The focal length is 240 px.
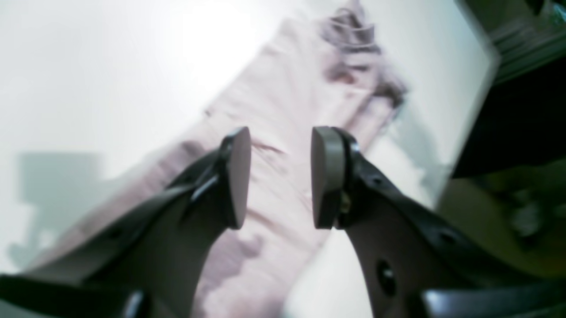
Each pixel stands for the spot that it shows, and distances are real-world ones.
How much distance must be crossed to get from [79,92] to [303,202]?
0.658ft

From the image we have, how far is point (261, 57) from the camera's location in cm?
25.2

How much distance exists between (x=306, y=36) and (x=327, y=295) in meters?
0.29

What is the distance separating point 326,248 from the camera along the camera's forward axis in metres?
0.24

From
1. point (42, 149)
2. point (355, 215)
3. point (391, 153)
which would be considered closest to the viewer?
point (355, 215)

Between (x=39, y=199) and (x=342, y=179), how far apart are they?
189 millimetres

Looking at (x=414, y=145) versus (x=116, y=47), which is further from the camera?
(x=414, y=145)

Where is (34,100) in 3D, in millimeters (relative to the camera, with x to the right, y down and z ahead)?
(-170, -41, 158)

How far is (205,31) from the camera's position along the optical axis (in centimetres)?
22.7

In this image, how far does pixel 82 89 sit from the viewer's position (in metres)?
0.17

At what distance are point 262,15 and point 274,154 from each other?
156 millimetres

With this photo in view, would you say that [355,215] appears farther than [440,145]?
No

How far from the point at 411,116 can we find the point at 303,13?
216mm

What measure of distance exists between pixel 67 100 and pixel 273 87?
0.17 meters

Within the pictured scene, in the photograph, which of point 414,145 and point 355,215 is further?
point 414,145

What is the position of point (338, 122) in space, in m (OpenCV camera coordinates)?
(0.060, -0.048, 0.290)

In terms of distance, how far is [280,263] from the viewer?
21.3 cm

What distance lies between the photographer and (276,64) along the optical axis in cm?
26.2

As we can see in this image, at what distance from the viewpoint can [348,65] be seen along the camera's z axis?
325mm

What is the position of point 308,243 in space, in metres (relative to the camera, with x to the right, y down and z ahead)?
(0.020, 0.079, 0.231)

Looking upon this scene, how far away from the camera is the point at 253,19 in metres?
0.26

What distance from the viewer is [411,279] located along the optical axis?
0.200ft

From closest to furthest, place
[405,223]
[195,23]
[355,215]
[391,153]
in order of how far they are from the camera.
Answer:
[405,223]
[355,215]
[195,23]
[391,153]
